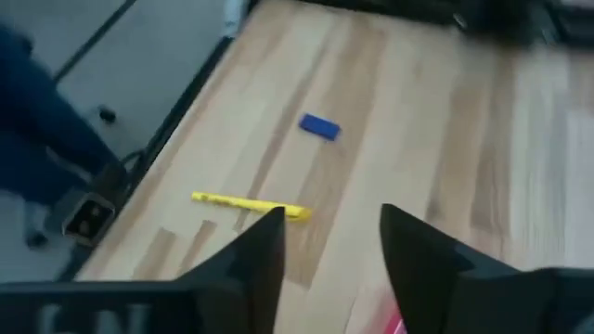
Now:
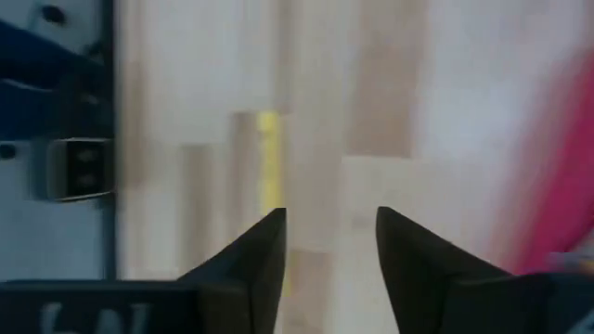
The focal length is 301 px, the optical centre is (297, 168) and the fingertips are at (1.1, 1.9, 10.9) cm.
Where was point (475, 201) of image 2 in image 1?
out of view
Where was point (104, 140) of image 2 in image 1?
[112, 208]
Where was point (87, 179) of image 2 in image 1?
[85, 227]
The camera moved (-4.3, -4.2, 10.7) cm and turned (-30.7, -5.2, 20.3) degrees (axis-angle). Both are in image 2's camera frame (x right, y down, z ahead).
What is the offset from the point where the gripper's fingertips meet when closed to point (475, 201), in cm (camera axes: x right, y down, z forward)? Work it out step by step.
Match in image 1: out of view, so can't triangulate
Depth ≈ 20.3 cm
Right of the camera = (x − centre x) × depth ÷ focal length = (475 − 297) × 20.3 ÷ 301 = 12.0 cm
Down from the camera = (y − centre y) × depth ÷ focal length = (201 − 168) × 20.3 ÷ 301 = 2.2 cm
Offset = (right, down, depth) − fingertips = (12.0, 2.2, 20.3) − (1.1, 1.9, 10.9) = (10.9, 0.3, 9.4) cm
Between the fingers? no
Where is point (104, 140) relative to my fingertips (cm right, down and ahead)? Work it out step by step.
Match in image 1: (112, 208)
Lens distortion: too large to triangulate
Depth ≈ 22.7 cm
Right of the camera = (x − centre x) × depth ÷ focal length = (104 − 297) × 22.7 ÷ 301 = -14.6 cm
Down from the camera = (y − centre y) × depth ÷ focal length = (140 − 168) × 22.7 ÷ 301 = -2.1 cm
Offset = (right, down, depth) − fingertips = (-14.6, -2.1, 22.7) − (1.1, 1.9, 10.9) = (-15.7, -4.0, 11.8) cm
Between the fingers? no
